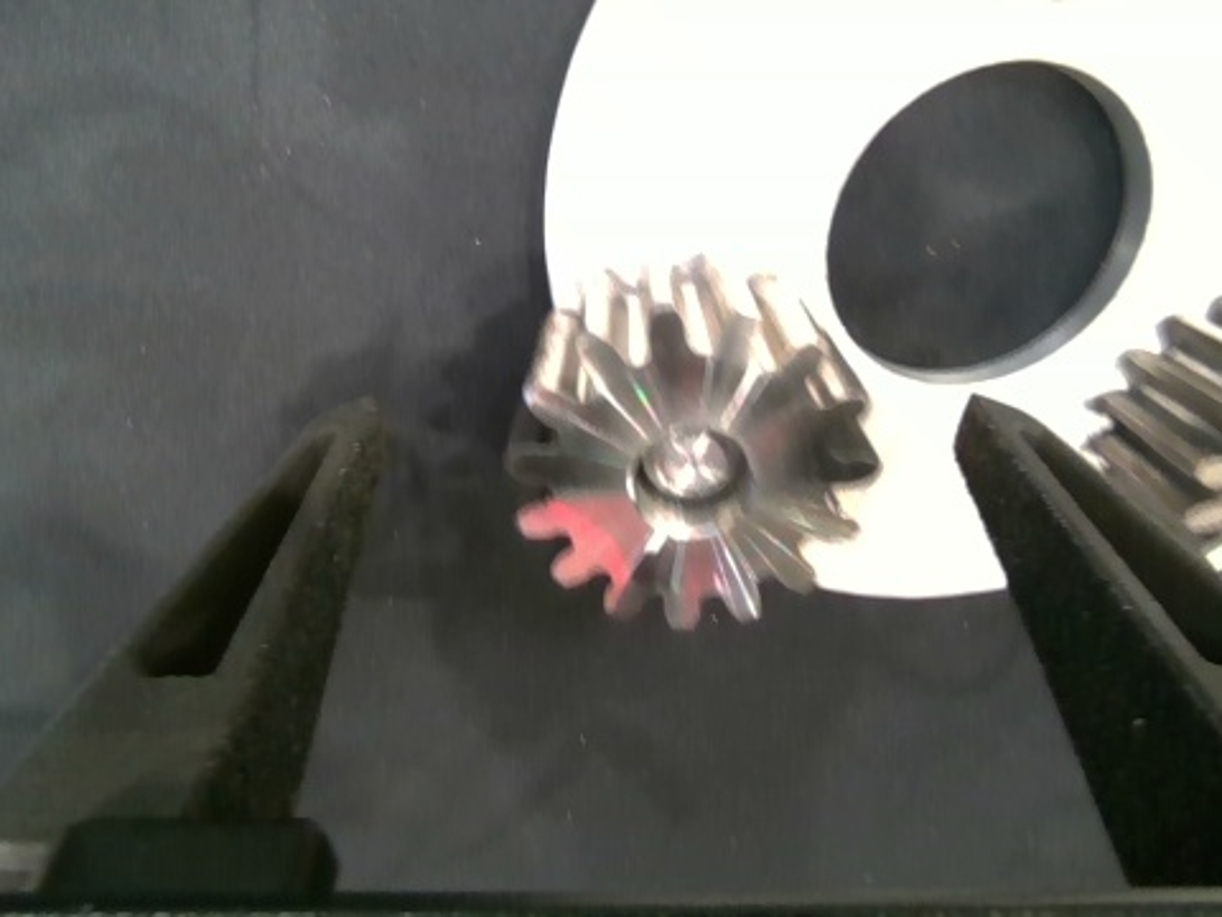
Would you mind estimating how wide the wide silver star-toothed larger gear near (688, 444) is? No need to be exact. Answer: 4 centimetres
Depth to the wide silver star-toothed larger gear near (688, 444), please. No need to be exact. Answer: 11 centimetres
